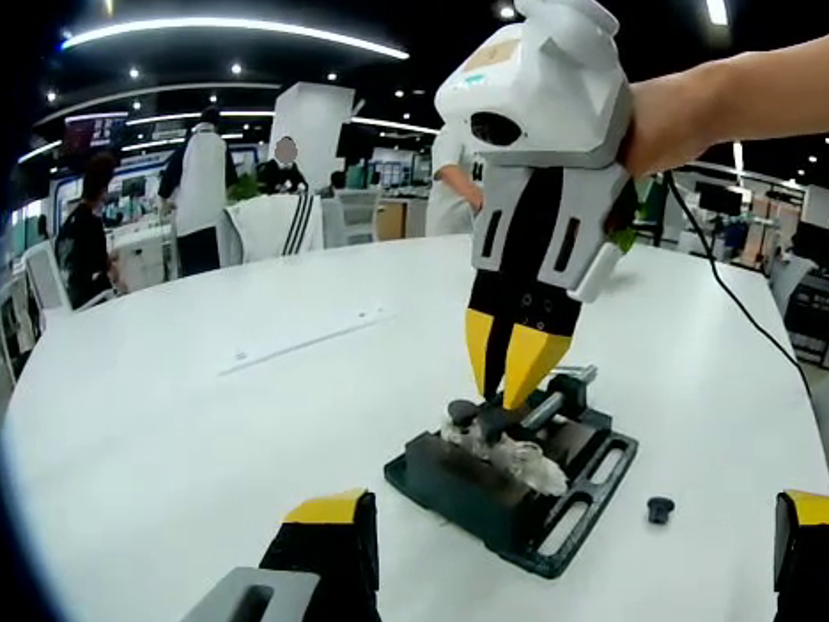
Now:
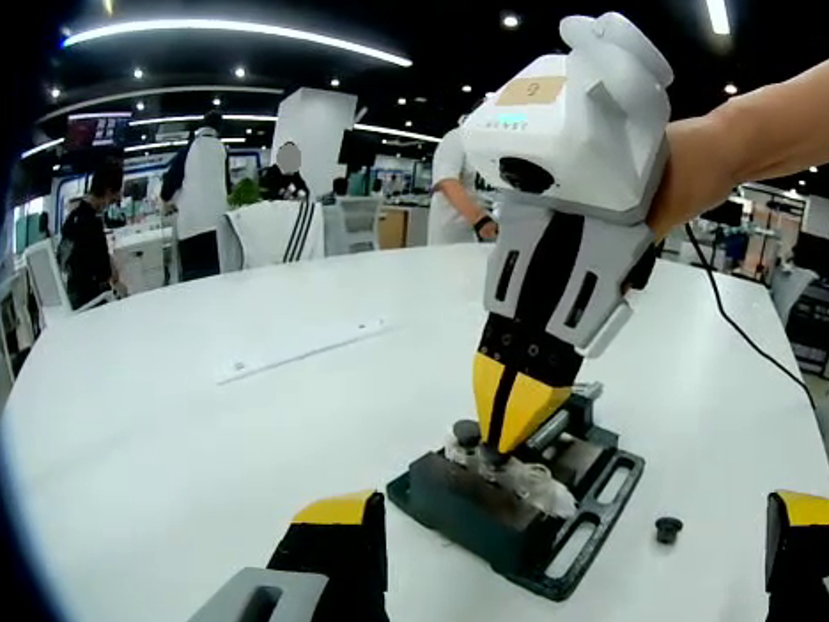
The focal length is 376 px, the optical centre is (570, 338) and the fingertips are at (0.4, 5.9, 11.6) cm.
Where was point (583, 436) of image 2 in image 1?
[576, 418]
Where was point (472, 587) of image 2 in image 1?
[466, 565]
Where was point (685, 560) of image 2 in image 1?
[678, 540]
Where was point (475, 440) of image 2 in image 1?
[470, 420]
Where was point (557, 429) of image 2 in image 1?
[550, 411]
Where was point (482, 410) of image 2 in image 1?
[476, 363]
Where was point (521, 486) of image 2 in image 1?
[513, 463]
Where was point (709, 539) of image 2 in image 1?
[704, 520]
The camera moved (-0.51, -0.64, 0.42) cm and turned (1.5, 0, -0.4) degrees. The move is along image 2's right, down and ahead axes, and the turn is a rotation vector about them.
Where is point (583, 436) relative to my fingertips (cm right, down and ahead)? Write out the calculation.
Match in image 1: (576, 418)
Lens distortion: small
With the camera's turn undone = (576, 418) rotated by (-1.5, 0, 0.4) degrees = (575, 428)
Shift in x = 575 - 583 = -8 px, too small to triangulate
Depth: about 29.8 cm
Right of the camera: about 1.1 cm
Down from the camera: about 8.0 cm
Offset = (right, down, depth) - fingertips = (1.1, 8.0, 29.8) - (0.4, 5.9, 11.6) = (0.7, 2.1, 18.2) cm
Is that point where the fingertips would close? no
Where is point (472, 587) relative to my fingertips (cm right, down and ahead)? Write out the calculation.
Match in image 1: (466, 565)
Lens distortion: too large to triangulate
Depth: about 17.3 cm
Right of the camera: about -5.6 cm
Down from the camera: about 14.1 cm
Offset = (right, down, depth) - fingertips = (-5.6, 14.1, 17.3) - (0.4, 5.9, 11.6) = (-6.0, 8.2, 5.7) cm
Is that point where the fingertips would close? no
